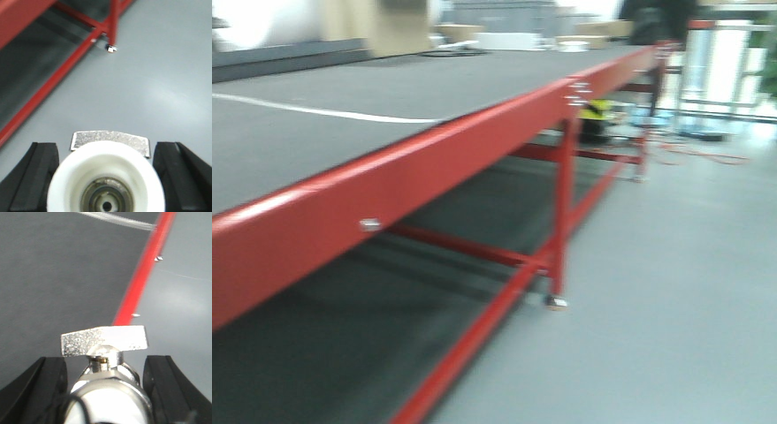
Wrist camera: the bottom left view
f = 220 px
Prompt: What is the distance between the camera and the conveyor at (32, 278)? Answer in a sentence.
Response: The conveyor at (32, 278) sits 52.1 cm from the camera.

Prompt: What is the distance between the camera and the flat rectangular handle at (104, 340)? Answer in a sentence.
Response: The flat rectangular handle at (104, 340) sits 13.8 cm from the camera.

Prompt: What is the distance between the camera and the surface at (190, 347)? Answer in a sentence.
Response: The surface at (190, 347) sits 113.7 cm from the camera.

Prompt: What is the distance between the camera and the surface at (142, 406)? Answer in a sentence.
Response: The surface at (142, 406) sits 9.1 cm from the camera.

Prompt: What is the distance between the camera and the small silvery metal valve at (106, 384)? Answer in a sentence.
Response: The small silvery metal valve at (106, 384) sits 9.6 cm from the camera.

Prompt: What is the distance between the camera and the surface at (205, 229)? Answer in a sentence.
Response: The surface at (205, 229) sits 162.4 cm from the camera.

